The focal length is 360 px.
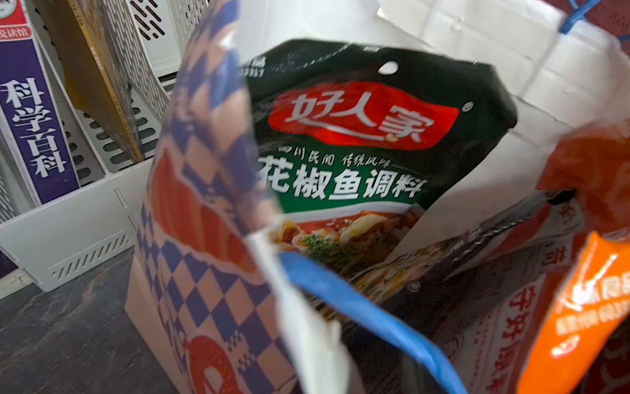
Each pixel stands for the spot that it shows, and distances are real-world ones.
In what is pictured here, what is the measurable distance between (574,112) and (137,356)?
0.367 metres

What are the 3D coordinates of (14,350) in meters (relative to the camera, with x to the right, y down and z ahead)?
(-0.237, 0.112, 0.340)

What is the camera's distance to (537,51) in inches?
6.75

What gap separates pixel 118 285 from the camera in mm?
371

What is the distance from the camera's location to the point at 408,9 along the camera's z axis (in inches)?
7.16

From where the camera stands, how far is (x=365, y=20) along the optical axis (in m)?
0.187

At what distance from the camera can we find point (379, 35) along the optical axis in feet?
0.625

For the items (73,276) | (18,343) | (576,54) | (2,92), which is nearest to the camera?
(576,54)

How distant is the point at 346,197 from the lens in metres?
0.207

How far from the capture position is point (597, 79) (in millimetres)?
166

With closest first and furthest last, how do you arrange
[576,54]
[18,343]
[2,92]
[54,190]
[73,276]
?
[576,54], [2,92], [54,190], [18,343], [73,276]

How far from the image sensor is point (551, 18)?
0.162m

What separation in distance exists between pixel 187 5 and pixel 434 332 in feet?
1.580

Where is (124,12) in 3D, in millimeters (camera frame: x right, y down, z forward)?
(-201, -187, 403)

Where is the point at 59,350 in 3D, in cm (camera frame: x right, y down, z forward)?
(-20.4, 11.4, 33.9)

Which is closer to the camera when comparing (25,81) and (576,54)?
(576,54)

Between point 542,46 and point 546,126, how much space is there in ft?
0.136

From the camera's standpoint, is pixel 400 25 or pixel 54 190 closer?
pixel 400 25

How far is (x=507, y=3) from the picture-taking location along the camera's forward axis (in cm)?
16.6

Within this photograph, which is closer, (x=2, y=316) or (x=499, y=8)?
(x=499, y=8)

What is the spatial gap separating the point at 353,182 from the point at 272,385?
129 mm

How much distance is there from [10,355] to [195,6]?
36.8 centimetres

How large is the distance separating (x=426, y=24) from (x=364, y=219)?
114 millimetres
